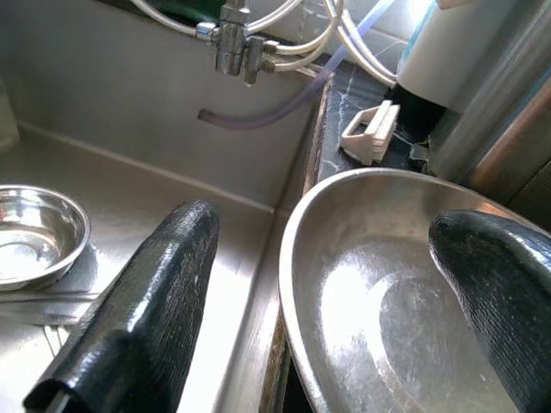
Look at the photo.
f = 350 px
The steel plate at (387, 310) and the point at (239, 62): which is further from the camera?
point at (239, 62)
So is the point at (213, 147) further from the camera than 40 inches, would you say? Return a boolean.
false
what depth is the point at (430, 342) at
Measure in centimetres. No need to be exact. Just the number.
15
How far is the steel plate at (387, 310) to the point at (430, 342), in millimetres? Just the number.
22
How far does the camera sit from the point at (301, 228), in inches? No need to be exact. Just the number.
6
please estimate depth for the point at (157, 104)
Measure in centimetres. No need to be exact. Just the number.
47
